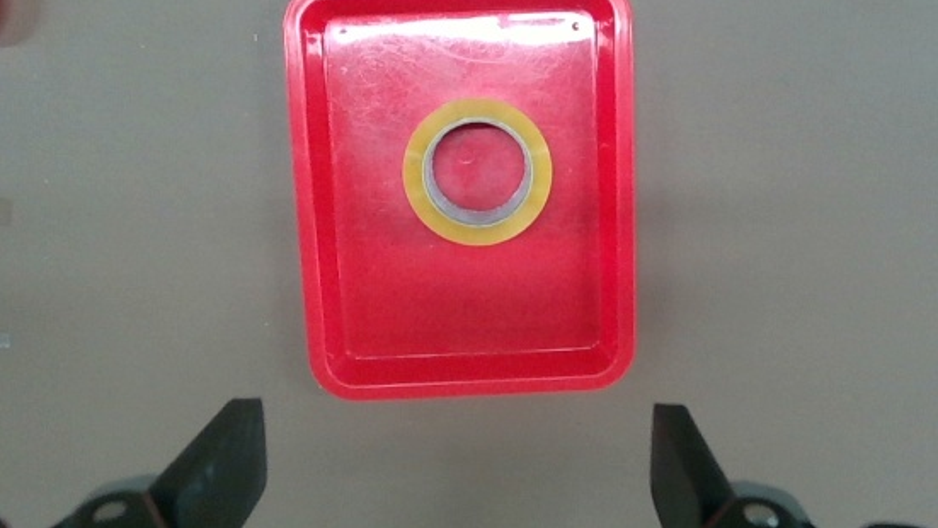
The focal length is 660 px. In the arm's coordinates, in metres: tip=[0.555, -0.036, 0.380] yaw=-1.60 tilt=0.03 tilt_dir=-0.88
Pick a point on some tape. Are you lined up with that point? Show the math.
Tape: at (479, 234)
Where the gripper would land: (481, 206)
Gap right in the picture: about -0.002 m
Gap up in the picture: about -0.015 m
Picture right, in the arm's axes = (cos(yaw), sin(yaw)) = (cos(-1.60), sin(-1.60)) = (-0.029, -1.000)
Picture up, in the arm's axes = (-sin(yaw), cos(yaw)) = (1.000, -0.029)
Move = gap right * picture right + gap up * picture up = -0.002 * (-0.029, -1.000) + (-0.015) * (1.000, -0.029) = (-0.015, 0.002) m
Goal = tip + move = (0.555, -0.036) + (-0.015, 0.002) = (0.540, -0.034) m
Length of the move = sqrt((-0.015)^2 + 0.002^2) = 0.015 m
Lined up (within 0.02 m)? 0.015 < 0.02, so yes
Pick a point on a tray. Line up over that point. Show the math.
Tray: at (368, 314)
Where the gripper would land: (481, 206)
Gap right in the picture: about -0.098 m
Gap up in the picture: about -0.091 m
Picture right, in the arm's axes = (cos(yaw), sin(yaw)) = (cos(-1.60), sin(-1.60)) = (-0.029, -1.000)
Picture up, in the arm's axes = (-sin(yaw), cos(yaw)) = (1.000, -0.029)
Move = gap right * picture right + gap up * picture up = -0.098 * (-0.029, -1.000) + (-0.091) * (1.000, -0.029) = (-0.088, 0.101) m
Goal = tip + move = (0.555, -0.036) + (-0.088, 0.101) = (0.467, 0.065) m
Length of the move = sqrt((-0.088)^2 + 0.101^2) = 0.134 m
Already lined up (within 0.02 m)? 0.134 >= 0.02, so no
